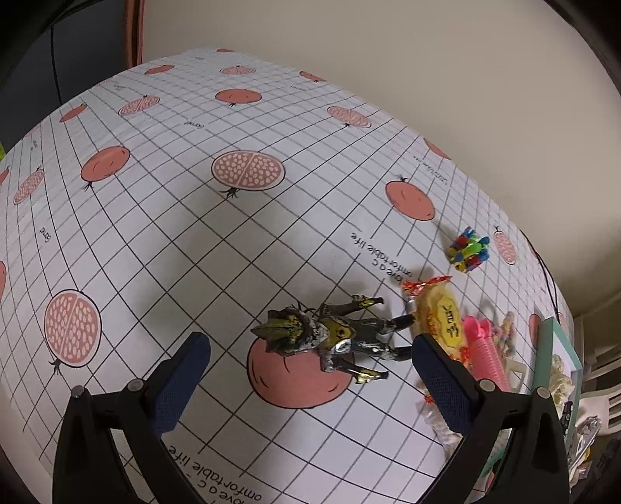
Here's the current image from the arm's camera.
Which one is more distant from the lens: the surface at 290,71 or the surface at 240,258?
surface at 290,71
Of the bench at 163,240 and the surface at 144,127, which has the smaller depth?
bench at 163,240
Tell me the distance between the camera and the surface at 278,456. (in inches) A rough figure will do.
4
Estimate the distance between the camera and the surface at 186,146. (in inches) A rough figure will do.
8
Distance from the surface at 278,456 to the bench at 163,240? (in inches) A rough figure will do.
7
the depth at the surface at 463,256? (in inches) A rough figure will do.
8
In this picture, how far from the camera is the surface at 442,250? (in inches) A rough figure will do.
9
